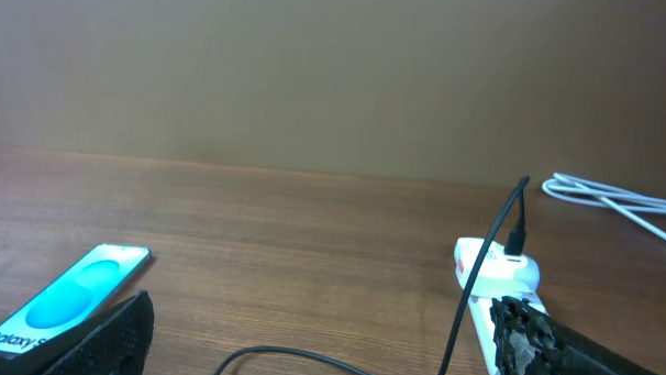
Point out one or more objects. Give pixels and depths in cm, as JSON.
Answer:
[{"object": "socket", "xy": [499, 284], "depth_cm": 32.5}]

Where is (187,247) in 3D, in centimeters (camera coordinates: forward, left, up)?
(42.2, 17.4, -7.2)

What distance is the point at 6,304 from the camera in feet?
1.072

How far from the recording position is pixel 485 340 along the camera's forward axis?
31.2 cm

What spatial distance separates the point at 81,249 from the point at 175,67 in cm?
32.5

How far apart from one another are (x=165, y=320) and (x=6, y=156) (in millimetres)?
576

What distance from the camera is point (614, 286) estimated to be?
1.322 feet

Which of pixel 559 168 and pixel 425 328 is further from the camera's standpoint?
pixel 559 168

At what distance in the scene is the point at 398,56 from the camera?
0.543 metres

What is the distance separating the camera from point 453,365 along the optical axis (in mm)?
298

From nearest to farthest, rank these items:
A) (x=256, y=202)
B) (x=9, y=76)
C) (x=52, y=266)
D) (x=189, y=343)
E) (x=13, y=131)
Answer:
(x=189, y=343)
(x=52, y=266)
(x=256, y=202)
(x=9, y=76)
(x=13, y=131)

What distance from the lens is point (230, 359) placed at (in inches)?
11.34

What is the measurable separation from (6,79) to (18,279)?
475 mm

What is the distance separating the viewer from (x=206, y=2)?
536 mm

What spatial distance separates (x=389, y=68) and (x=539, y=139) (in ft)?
0.879

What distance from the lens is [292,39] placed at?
0.546 meters

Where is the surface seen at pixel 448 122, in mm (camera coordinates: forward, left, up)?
(581, -188, 105)

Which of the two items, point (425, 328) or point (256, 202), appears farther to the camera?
point (256, 202)
